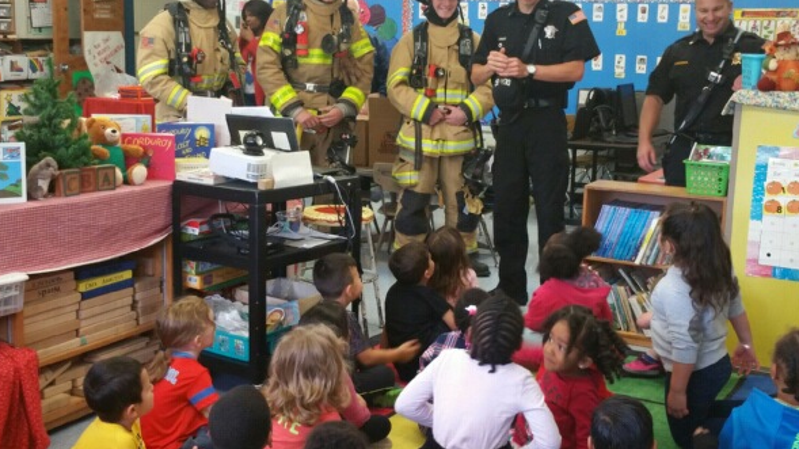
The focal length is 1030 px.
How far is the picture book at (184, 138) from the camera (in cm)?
509.8
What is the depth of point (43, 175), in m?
4.105
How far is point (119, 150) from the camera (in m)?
4.484
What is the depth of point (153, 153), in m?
4.668
